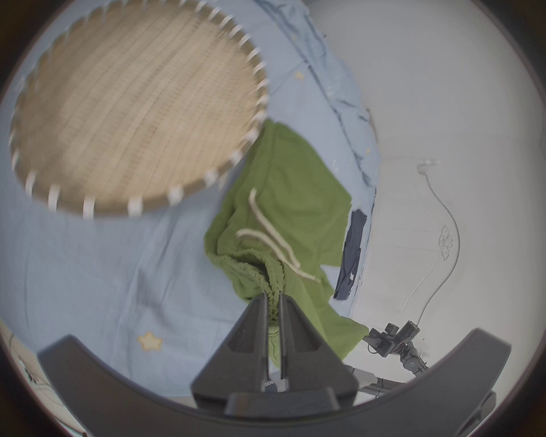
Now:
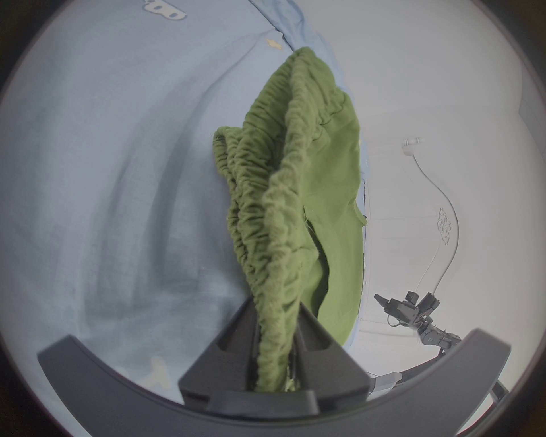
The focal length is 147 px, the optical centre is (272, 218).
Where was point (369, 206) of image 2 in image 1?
[377, 215]
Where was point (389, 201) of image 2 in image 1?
[396, 213]
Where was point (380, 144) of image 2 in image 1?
[397, 162]
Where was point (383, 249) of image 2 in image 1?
[383, 255]
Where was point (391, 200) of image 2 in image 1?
[398, 212]
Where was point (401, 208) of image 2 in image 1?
[406, 221]
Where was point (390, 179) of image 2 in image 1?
[401, 193]
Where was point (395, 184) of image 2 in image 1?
[405, 198]
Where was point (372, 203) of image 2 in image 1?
[380, 213]
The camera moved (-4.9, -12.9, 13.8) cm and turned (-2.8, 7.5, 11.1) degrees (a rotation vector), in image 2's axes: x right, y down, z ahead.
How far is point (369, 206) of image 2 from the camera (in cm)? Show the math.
In image 1: (377, 215)
Lens distortion: too large to triangulate
Estimated depth ≈ 94.1 cm
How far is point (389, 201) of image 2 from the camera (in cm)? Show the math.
In image 1: (396, 213)
Lens distortion: too large to triangulate
Estimated depth ≈ 85.5 cm
